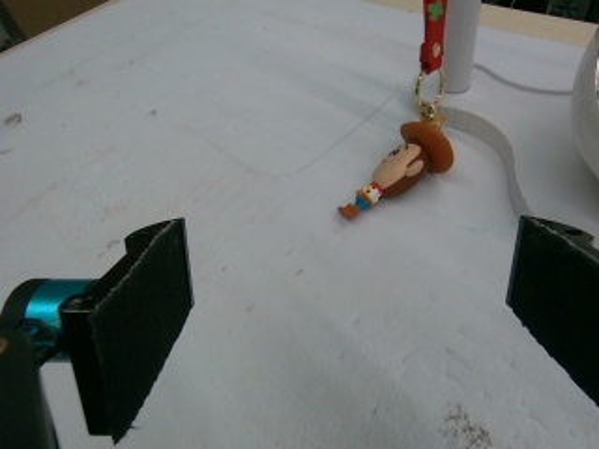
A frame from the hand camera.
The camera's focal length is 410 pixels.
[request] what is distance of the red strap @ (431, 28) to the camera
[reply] 222 millimetres.
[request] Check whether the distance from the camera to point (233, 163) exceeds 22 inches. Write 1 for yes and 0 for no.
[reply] 0
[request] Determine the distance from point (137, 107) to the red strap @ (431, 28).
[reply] 260 millimetres.
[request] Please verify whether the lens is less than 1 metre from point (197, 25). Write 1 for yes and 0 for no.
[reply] 1
